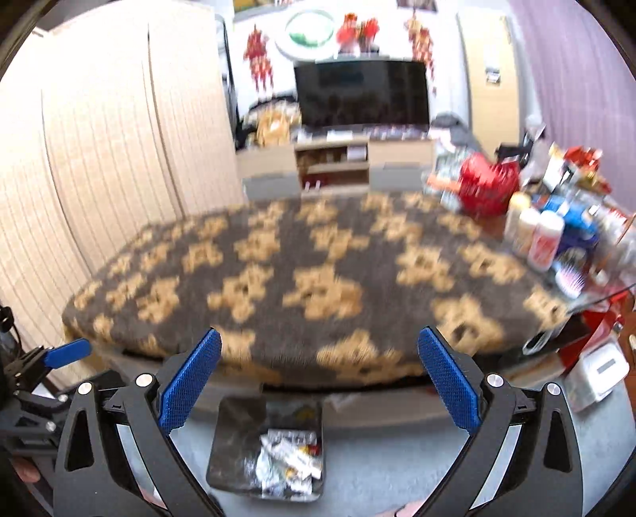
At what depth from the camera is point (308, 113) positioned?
1.724 metres

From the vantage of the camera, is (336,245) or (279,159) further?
(279,159)

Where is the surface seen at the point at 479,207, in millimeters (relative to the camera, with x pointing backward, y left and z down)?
(-516, -416, -137)

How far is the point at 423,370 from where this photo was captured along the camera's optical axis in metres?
0.294

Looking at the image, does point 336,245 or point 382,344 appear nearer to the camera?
point 382,344

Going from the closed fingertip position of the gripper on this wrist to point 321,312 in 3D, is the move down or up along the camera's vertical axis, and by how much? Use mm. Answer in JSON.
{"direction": "down", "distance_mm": 35}

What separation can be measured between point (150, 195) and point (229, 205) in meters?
0.497

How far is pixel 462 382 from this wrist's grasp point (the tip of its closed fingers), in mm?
79

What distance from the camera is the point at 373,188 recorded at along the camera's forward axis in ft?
5.489

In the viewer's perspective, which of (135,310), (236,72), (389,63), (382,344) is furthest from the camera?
(236,72)

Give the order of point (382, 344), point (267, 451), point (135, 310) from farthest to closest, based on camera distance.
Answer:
1. point (267, 451)
2. point (135, 310)
3. point (382, 344)

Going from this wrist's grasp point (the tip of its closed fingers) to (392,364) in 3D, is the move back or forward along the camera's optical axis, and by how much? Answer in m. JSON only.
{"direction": "forward", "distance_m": 0.153}

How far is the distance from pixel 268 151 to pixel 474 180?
1448 millimetres

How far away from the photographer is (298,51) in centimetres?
153.5

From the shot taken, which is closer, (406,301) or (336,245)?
(406,301)

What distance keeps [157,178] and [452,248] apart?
1.022 m

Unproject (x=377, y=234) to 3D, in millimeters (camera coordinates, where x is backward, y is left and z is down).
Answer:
(-502, -127, -58)

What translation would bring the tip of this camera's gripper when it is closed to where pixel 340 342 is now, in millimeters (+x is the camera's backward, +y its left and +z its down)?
(-161, -28, 64)

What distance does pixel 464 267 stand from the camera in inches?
14.54

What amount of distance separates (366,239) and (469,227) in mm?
249

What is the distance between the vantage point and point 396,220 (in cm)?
54.5

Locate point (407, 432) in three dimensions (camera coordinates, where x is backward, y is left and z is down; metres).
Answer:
(-0.473, -0.225, 0.427)

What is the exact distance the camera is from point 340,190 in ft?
5.806

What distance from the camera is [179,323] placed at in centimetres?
34.4

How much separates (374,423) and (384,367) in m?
0.345

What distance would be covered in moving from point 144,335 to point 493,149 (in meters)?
2.232

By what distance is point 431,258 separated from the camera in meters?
0.402
